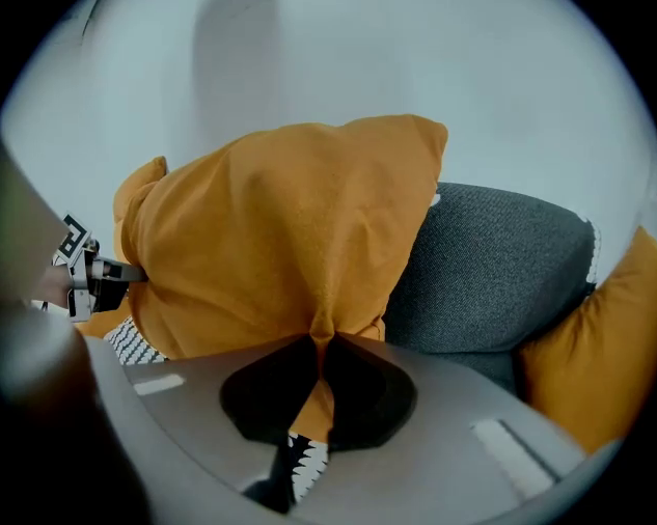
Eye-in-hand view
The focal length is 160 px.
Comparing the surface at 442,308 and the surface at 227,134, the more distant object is the surface at 227,134.
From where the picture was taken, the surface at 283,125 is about 7.0 in away.
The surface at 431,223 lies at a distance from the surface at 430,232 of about 0.4 in.
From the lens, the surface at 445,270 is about 6.2 in away.
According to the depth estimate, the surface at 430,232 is 6.2 in from the camera.
